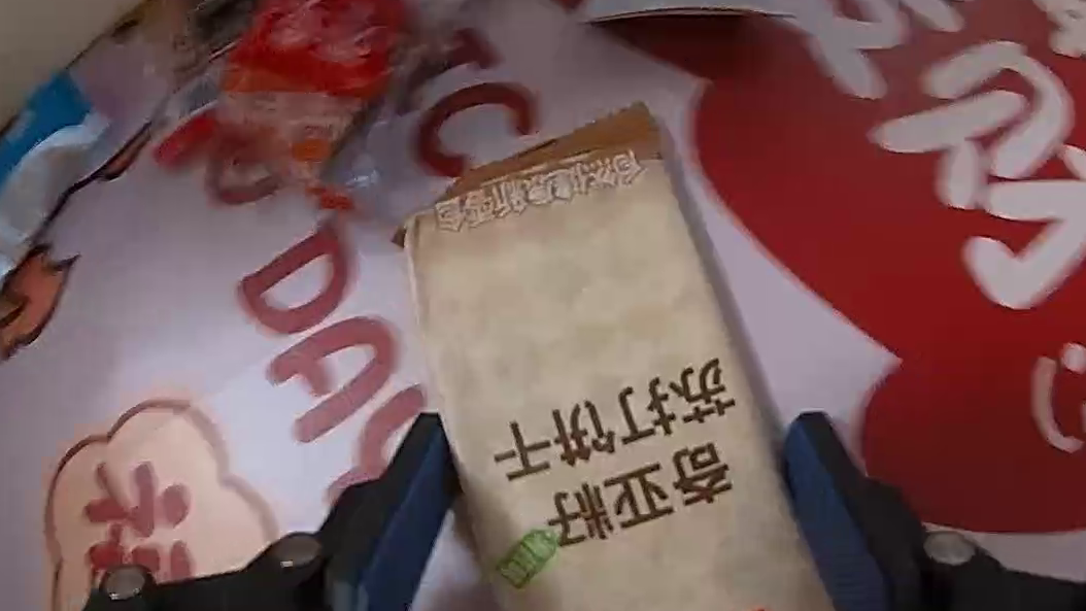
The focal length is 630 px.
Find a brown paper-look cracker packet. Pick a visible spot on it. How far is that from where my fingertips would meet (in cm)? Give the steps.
Where the fingertips would meet: pixel (626, 432), depth ~ 12.9 cm
Brown paper-look cracker packet: pixel (638, 542), depth ~ 10.4 cm
Forward = object depth - fingertip depth = 10.4 - 12.9 = -2.5 cm
Right of the fingertips ~ 0.2 cm
Down from the fingertips ~ 1.4 cm
Total distance = sqrt(forward**2 + right**2 + down**2) = sqrt((-2.5)**2 + 0.2**2 + 1.4**2) = 2.9 cm
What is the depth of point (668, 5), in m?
0.146
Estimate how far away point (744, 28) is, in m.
0.163
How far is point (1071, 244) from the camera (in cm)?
14.0
